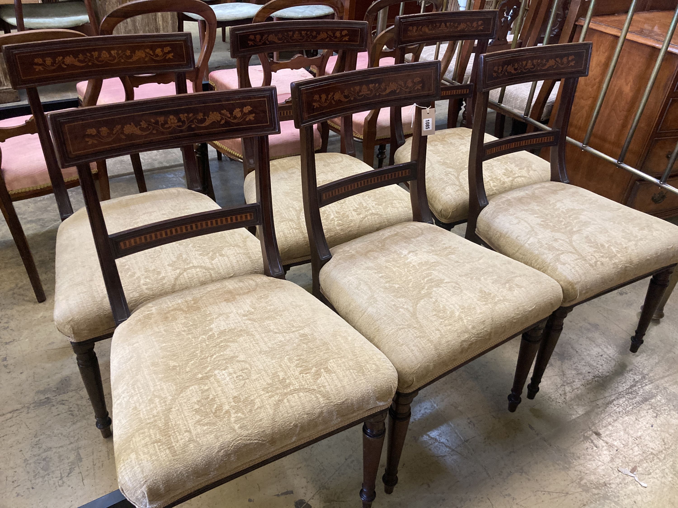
<question>how far apart the wooden panel @ 161,123 and the upholstered seat cushion @ 432,297
Use a full sentence.</question>
<answer>Measured in 3D, the distance from the wooden panel @ 161,123 to the upholstered seat cushion @ 432,297 is 63 cm.</answer>
<question>What distance is there between the spot at pixel 400,413 and the chair back @ 169,133? Use a full sentence.</question>
<answer>The spot at pixel 400,413 and the chair back @ 169,133 are 71 cm apart.</answer>
<question>Would the chair back @ 169,133 be farther from the viewpoint than the spot at pixel 583,244? Reply YES or NO.</question>
<answer>NO</answer>
<question>Is the wooden panel @ 161,123 less than 60 cm from the camera? Reply YES or NO.</question>
<answer>NO</answer>
